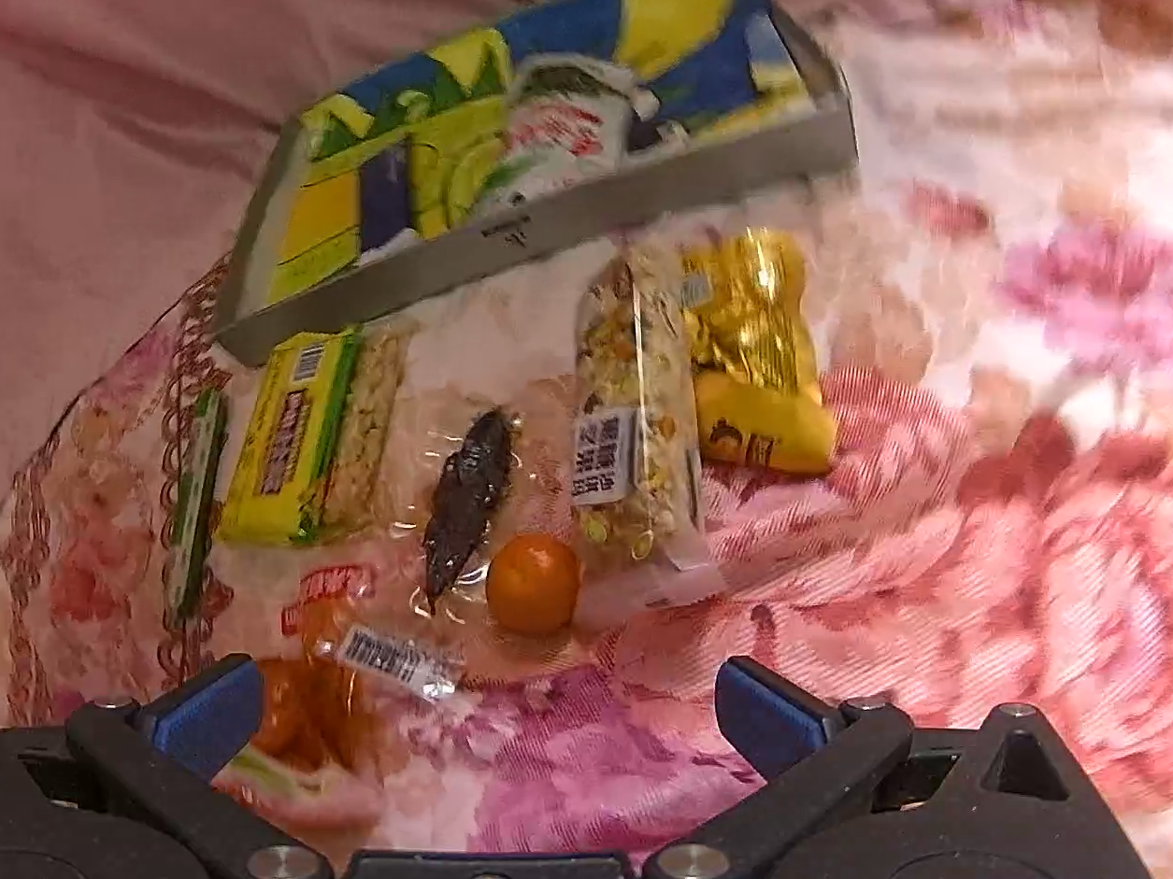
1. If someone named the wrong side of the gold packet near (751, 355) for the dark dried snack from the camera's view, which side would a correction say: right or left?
left
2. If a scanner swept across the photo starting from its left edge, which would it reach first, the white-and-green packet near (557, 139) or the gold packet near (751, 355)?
the white-and-green packet
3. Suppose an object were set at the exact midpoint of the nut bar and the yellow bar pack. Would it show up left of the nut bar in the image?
yes
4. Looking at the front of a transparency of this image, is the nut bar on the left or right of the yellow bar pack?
right
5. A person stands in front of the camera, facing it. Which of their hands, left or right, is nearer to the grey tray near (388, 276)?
right
